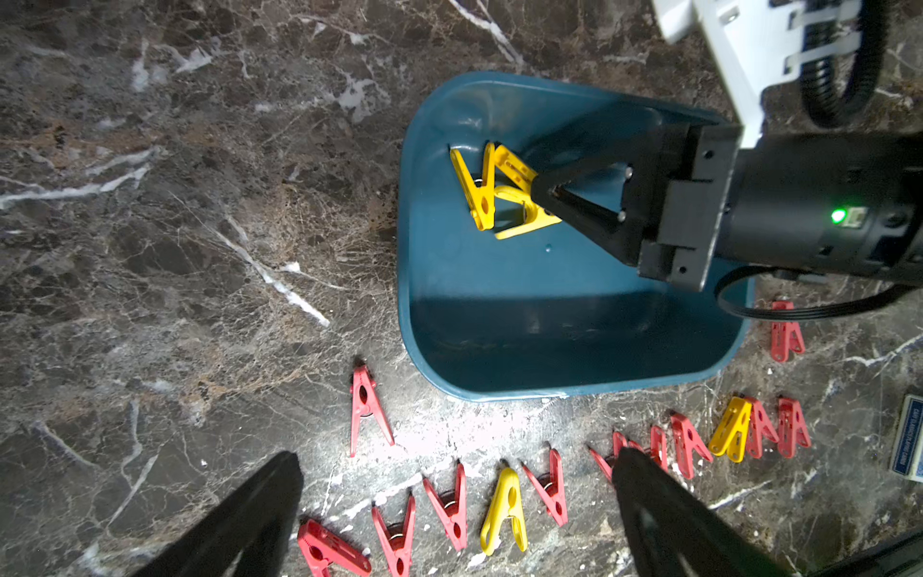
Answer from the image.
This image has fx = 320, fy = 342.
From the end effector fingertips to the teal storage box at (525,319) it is 16.5 cm.
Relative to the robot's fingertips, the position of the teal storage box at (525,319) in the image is higher.
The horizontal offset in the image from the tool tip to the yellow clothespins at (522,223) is 5.2 cm right.
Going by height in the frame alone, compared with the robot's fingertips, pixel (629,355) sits higher.
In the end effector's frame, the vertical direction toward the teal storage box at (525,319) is down.
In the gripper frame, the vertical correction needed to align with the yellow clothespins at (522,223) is 1.4 cm up.
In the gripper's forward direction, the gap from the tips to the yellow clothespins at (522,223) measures 17.3 cm.
